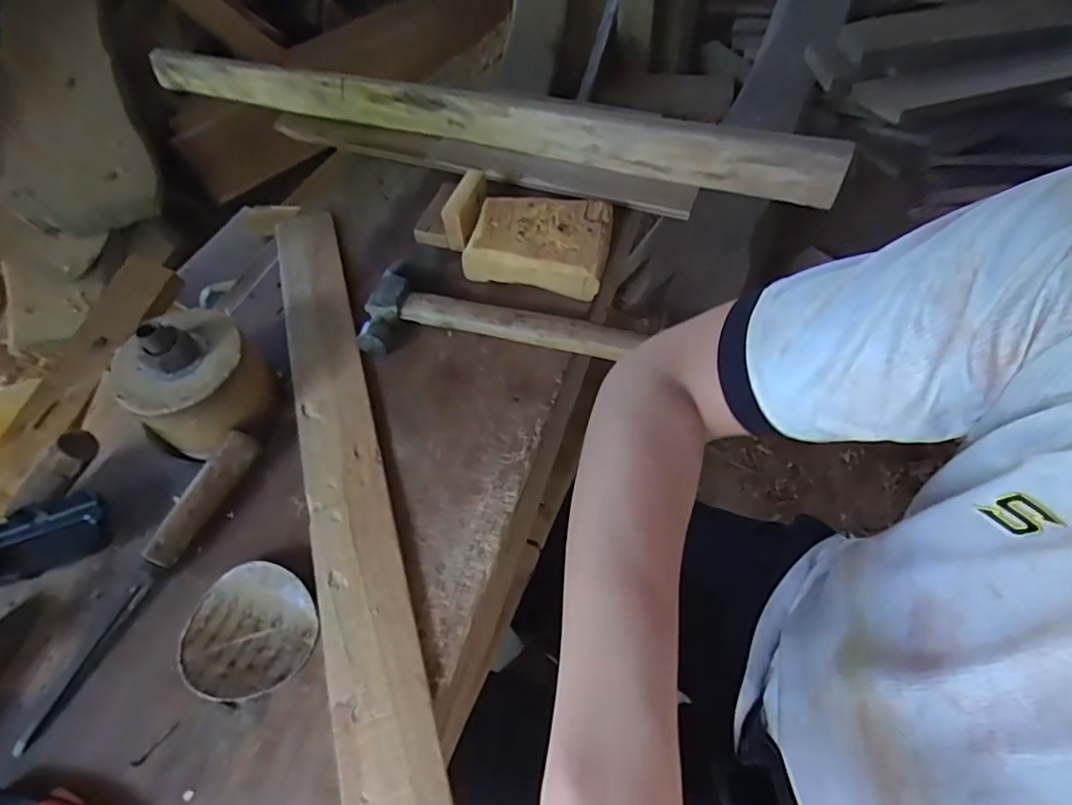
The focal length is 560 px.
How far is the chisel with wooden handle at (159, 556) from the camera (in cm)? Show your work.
Opposite edges: (251, 435), (14, 744)
Real size ≈ 28.0 cm
Size in pixels = sqrt((251 - 14)^2 + (744 - 435)^2) = 389 px
Depth = focal length * real size / size in pixels = 560 * 28.0 / 389 = 40.3 cm
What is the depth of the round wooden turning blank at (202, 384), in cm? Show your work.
Opposite edges: (144, 322), (233, 429)
Real size ≈ 11.3 cm
Size in pixels = sqrt((233 - 144)^2 + (429 - 322)^2) = 139 px
Depth = focal length * real size / size in pixels = 560 * 11.3 / 139 = 45.5 cm
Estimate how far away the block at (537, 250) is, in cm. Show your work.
Opposite edges: (461, 252), (608, 252)
Real size ≈ 14.5 cm
Size in pixels = 608 - 461 = 147 px
Depth = focal length * real size / size in pixels = 560 * 14.5 / 147 = 55.2 cm
